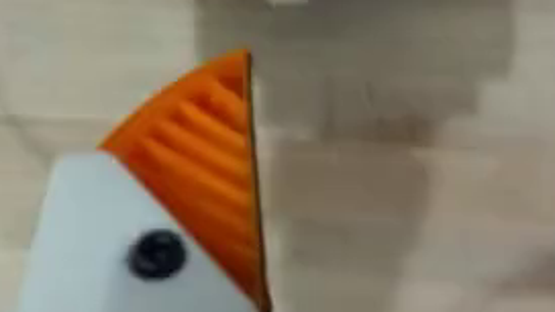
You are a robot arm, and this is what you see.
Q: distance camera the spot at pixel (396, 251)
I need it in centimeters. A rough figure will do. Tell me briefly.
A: The camera sees the spot at pixel (396, 251) at a depth of 48 cm.
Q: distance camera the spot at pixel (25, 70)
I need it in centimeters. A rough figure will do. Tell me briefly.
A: The camera sees the spot at pixel (25, 70) at a depth of 46 cm.
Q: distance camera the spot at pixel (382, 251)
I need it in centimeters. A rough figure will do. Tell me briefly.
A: The camera sees the spot at pixel (382, 251) at a depth of 48 cm.
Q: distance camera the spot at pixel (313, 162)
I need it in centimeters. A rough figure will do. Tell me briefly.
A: The camera sees the spot at pixel (313, 162) at a depth of 47 cm.
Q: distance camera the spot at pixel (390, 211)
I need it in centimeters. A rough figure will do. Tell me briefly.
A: The camera sees the spot at pixel (390, 211) at a depth of 48 cm.
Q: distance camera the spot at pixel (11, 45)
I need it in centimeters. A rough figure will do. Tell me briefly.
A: The camera sees the spot at pixel (11, 45) at a depth of 46 cm.
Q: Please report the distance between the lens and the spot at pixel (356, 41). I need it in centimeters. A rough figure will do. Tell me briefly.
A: The spot at pixel (356, 41) appears at a camera distance of 47 cm.
